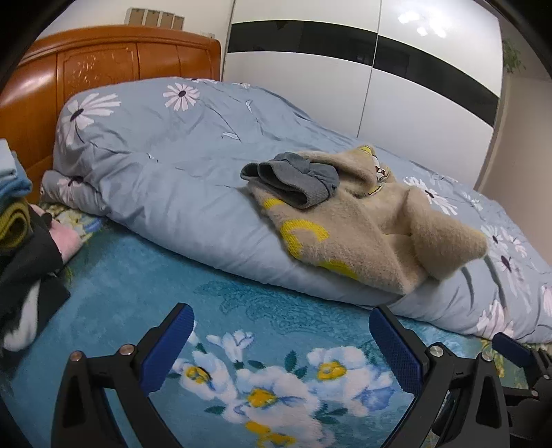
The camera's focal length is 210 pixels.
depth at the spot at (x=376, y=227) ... 23.6 cm
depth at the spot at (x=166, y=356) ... 7.3 cm
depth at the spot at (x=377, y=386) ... 16.3 cm
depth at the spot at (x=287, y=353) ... 19.4 cm
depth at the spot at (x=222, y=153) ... 56.7 cm
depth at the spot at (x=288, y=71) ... 112.0 cm
